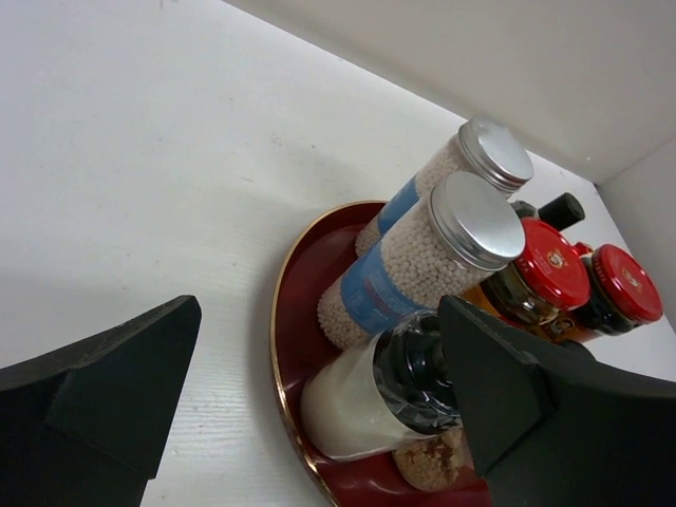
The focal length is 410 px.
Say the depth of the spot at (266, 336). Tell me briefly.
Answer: Around 11.5 in.
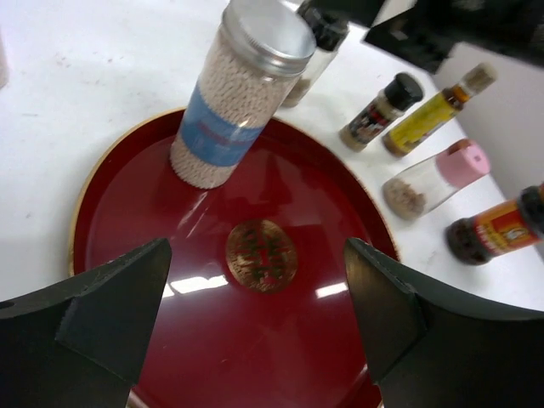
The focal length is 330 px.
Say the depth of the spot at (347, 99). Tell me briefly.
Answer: Around 19.5 in.
